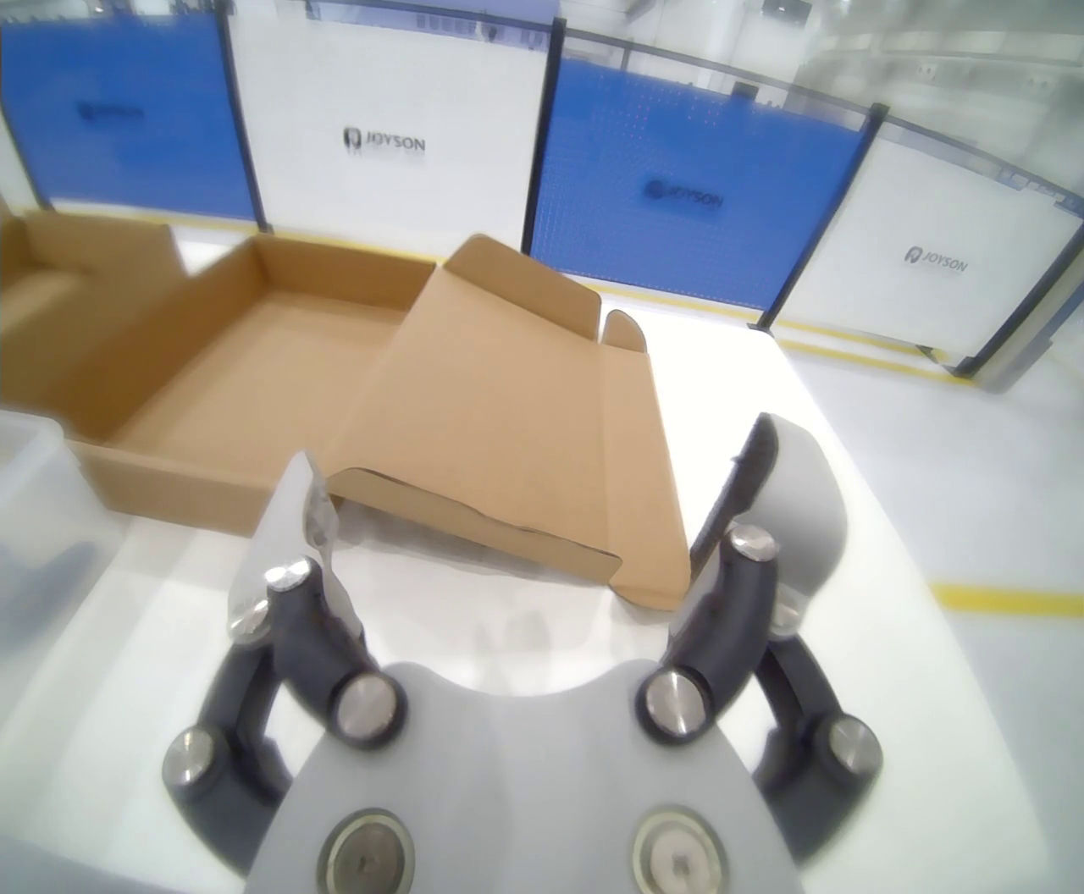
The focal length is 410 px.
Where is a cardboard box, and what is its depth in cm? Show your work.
Position in the image: (461, 399)
Endpoints: (103, 339), (664, 438)
Apparent span = √((664 - 103)² + (438 - 339)²) = 570 px
Real span ≈ 48.6 cm
Depth = focal length × real span / apparent span = 410 × 48.6 / 570 = 35.0 cm
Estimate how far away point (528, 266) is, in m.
0.459
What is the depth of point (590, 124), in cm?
181.9
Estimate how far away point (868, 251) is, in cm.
216.9
